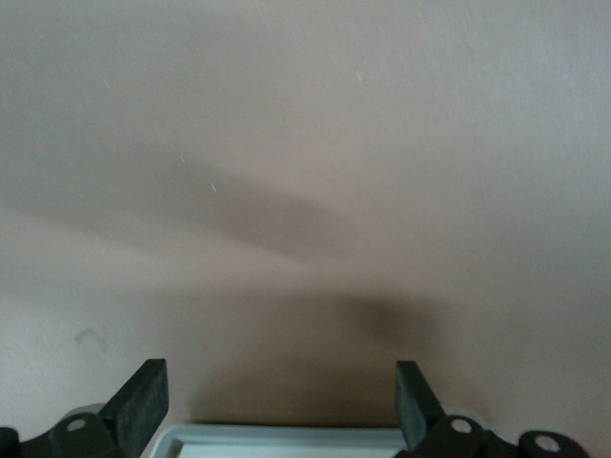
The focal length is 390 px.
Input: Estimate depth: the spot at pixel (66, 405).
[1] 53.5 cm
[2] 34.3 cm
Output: 2
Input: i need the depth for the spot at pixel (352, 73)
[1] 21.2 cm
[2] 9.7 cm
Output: 1
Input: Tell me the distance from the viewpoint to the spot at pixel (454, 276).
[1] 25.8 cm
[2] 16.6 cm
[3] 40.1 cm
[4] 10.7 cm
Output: 1
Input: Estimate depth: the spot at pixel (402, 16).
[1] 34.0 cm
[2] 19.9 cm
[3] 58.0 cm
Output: 2
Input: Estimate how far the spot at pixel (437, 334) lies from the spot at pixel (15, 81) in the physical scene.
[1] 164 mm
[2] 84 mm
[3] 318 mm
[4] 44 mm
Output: 3
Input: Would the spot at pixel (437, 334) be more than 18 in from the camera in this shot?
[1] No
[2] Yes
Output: 1
